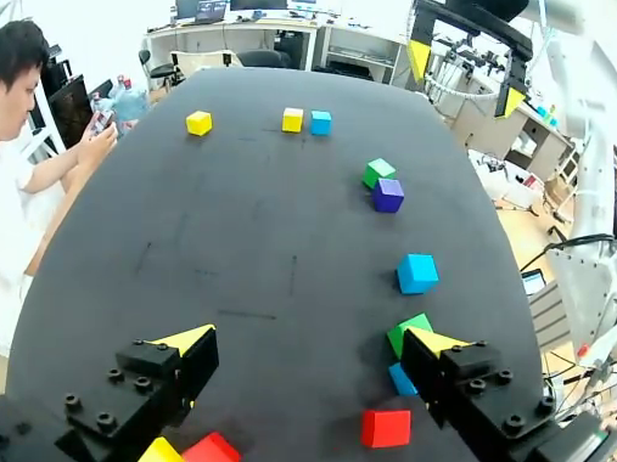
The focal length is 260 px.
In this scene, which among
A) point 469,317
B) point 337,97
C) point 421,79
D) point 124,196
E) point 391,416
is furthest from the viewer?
point 337,97

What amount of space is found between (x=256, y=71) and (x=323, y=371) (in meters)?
0.719

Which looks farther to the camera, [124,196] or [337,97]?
[337,97]

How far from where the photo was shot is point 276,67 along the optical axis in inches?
55.66

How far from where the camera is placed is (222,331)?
20.6 cm

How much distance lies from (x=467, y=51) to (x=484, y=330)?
2.204 metres

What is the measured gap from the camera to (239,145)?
1.215 ft

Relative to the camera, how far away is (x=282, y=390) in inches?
7.14

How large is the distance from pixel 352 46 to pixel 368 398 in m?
3.013

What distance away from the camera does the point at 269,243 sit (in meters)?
0.268

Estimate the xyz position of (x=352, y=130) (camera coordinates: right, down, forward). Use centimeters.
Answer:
(7.9, -18.1, 43.3)

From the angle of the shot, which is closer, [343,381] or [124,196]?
[343,381]

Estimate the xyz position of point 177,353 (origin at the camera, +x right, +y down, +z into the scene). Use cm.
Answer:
(-4.3, 4.0, 6.9)

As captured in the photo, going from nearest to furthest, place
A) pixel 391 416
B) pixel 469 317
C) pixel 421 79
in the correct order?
1. pixel 391 416
2. pixel 421 79
3. pixel 469 317

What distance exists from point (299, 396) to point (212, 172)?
0.291 metres

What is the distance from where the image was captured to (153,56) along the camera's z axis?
1982 millimetres

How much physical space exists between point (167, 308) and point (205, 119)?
0.303 m

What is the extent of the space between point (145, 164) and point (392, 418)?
17.18 inches

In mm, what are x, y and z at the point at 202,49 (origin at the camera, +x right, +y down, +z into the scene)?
(-1283, -2223, 2345)

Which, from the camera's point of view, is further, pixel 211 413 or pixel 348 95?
pixel 348 95

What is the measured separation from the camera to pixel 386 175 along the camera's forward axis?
31.7 centimetres

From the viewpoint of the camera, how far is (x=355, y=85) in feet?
1.958

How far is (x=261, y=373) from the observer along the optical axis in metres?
0.188
